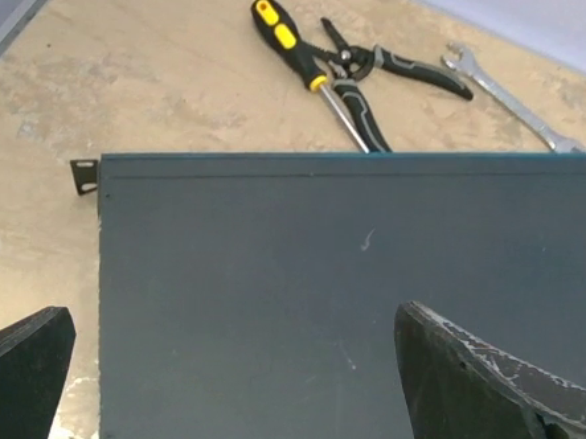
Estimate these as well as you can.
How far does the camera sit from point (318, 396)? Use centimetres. 35.6 centimetres
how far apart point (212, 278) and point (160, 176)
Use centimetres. 8.4 centimetres
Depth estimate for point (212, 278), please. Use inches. 14.7 inches
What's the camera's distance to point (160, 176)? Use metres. 0.398 metres
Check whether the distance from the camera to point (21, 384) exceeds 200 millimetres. No
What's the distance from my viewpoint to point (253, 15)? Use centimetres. 52.3 centimetres
